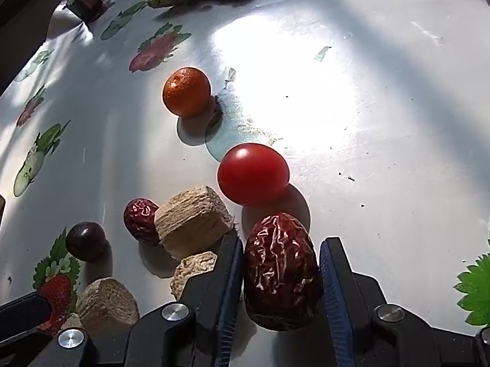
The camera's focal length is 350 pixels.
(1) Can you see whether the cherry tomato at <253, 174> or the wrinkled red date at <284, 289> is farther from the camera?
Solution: cherry tomato
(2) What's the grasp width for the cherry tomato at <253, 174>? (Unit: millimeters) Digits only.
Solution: 32
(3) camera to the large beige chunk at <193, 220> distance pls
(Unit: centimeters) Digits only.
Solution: 14.8
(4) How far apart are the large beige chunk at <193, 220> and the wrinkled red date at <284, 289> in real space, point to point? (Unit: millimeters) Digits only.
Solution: 59
